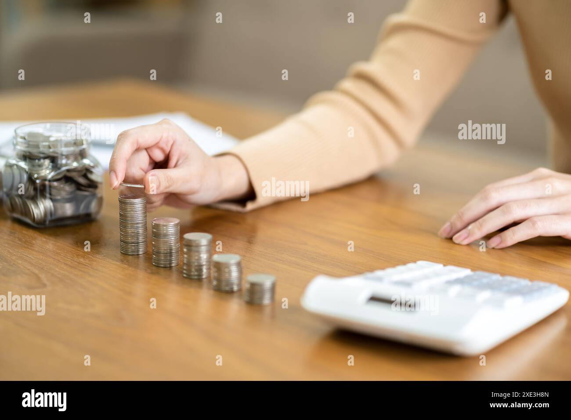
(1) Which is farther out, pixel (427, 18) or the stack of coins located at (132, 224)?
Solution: pixel (427, 18)
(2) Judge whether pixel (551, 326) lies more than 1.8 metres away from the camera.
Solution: no
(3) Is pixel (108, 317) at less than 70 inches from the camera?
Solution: yes
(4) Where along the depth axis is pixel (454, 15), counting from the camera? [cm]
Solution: 113.9 centimetres
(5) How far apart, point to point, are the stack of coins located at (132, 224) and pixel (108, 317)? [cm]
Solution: 12.8 centimetres
